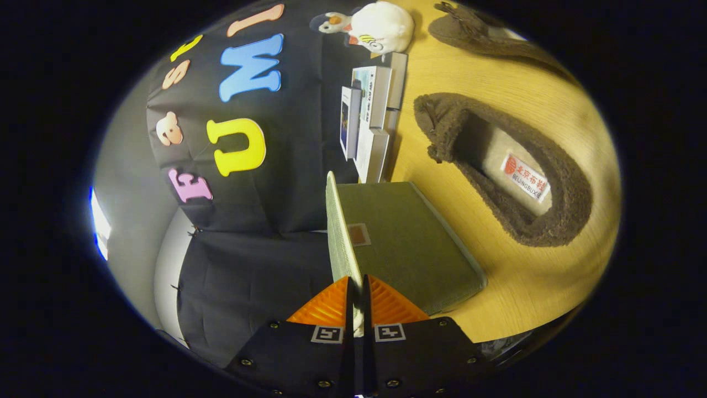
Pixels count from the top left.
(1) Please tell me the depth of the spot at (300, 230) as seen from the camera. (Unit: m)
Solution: 1.130 metres from the camera.
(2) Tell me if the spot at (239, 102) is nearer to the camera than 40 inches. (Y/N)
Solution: Y.
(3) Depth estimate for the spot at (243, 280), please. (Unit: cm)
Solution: Estimated at 73.6 centimetres.
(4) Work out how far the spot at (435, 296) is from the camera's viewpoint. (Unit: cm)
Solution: 15.0 centimetres from the camera.
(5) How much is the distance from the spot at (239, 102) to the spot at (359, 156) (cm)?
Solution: I get 62.9 centimetres.
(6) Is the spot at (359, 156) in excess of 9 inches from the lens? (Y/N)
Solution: Y.
